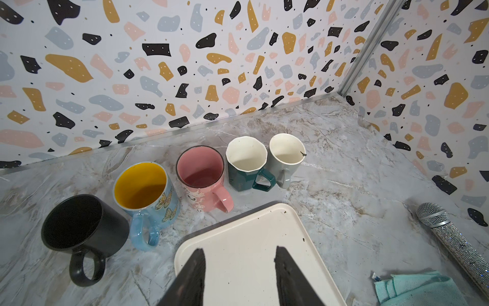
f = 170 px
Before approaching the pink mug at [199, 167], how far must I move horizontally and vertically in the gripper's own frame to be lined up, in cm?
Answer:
left: 8.6 cm; down: 9.0 cm
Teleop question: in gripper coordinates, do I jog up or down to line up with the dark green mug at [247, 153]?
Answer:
down
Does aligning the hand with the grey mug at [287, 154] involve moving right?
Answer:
yes
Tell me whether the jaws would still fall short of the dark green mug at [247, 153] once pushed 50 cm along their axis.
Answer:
no
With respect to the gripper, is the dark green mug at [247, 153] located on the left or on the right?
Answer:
right
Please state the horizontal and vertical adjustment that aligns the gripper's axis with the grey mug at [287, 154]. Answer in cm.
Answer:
right: 11.8 cm; down: 8.6 cm
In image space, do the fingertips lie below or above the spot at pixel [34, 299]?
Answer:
above
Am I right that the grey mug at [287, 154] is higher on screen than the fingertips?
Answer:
yes
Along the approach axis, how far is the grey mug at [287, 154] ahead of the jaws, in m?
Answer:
approximately 0.315 m
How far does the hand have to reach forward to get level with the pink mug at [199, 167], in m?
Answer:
approximately 0.264 m
